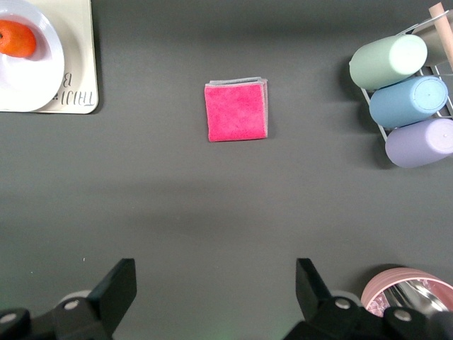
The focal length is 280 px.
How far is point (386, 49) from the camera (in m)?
0.383
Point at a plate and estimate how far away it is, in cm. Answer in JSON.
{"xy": [30, 81], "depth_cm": 60.4}
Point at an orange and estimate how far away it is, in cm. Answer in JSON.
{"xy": [18, 40], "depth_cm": 54.0}
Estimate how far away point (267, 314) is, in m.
0.660
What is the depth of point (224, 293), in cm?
66.2
